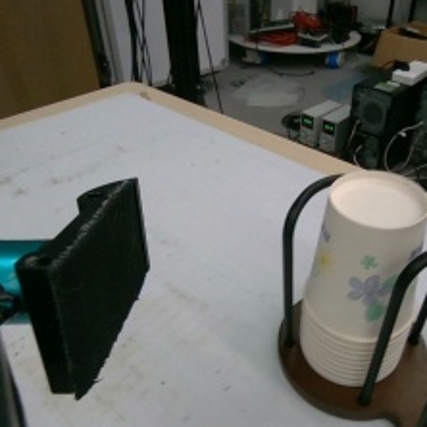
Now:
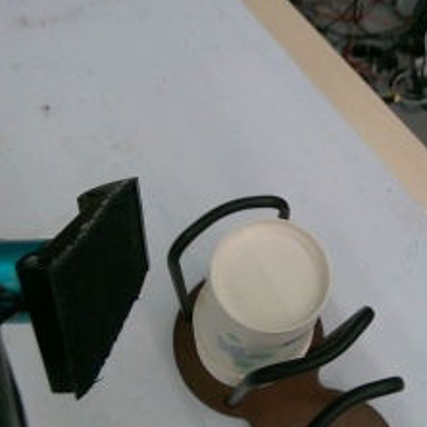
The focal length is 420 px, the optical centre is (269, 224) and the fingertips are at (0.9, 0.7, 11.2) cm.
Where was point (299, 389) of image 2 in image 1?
[416, 368]
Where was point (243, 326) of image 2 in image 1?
[376, 229]
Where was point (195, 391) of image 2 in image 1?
[324, 405]
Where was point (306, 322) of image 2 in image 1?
[421, 219]
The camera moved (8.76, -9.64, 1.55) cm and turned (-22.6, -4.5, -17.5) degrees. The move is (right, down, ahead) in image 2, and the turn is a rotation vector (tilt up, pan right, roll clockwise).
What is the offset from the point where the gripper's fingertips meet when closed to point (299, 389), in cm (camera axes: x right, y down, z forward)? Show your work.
In image 1: (416, 368)
Lens distortion: small
Without the rotation = (416, 368) rotated by (22.6, 4.5, 17.5) degrees = (418, 241)
Parallax in y = 241 − 389 = -148 px
Pixels from centre = 241 − 224 = 17 px
Depth = (focal length × move down − pixels from centre × move ahead) ÷ parallax = (420 × (-9.64) − 17 × 1.55) ÷ (-148) = (-4048.8 − 26.35) ÷ (-148) = -4075.15 ÷ (-148) = 27.5 cm
Right of the camera = (x − centre x) × depth ÷ focal length = (299 − 269) × 27.5 ÷ 420 = 2.0 cm
Down from the camera = (y − centre y) × depth ÷ focal length = (389 − 224) × 27.5 ÷ 420 = 10.8 cm
Offset = (right, down, depth) − fingertips = (2.0, 10.8, 27.5) − (0.9, 0.7, 11.2) = (1.1, 10.1, 16.3) cm
Would the fingertips close on that exact spot? no
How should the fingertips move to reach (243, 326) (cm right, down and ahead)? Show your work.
In image 1: (376, 229)
Lens distortion: small
Without the rotation = (376, 229) rotated by (22.6, 4.5, 17.5) degrees = (439, 98)
Parallax in y = 98 − 326 = -228 px
Pixels from centre = 98 − 224 = -126 px
Depth = (focal length × move down − pixels from centre × move ahead) ÷ parallax = (420 × (-9.64) − (-126) × 1.55) ÷ (-228) = (-4048.8 − (-195.3)) ÷ (-228) = -3853.5 ÷ (-228) = 16.9 cm
Right of the camera = (x − centre x) × depth ÷ focal length = (243 − 269) × 16.9 ÷ 420 = -1.0 cm
Down from the camera = (y − centre y) × depth ÷ focal length = (326 − 224) × 16.9 ÷ 420 = 4.1 cm
Offset = (right, down, depth) − fingertips = (-1.0, 4.1, 16.9) − (0.9, 0.7, 11.2) = (-1.9, 3.4, 5.7) cm
Would the fingertips close on that exact spot? no
